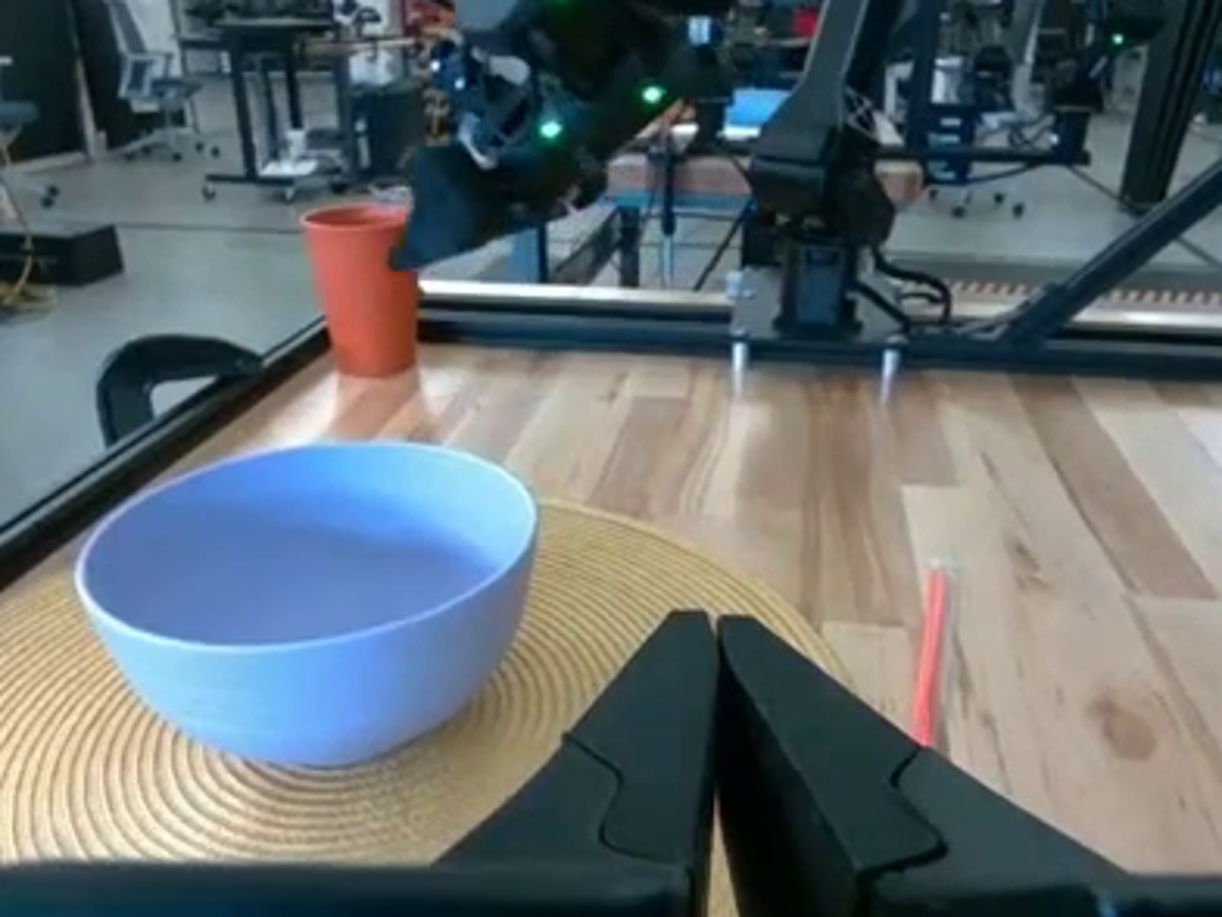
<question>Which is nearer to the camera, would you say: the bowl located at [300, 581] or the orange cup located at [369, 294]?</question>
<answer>The bowl</answer>
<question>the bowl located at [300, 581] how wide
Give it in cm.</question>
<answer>13.5 cm</answer>
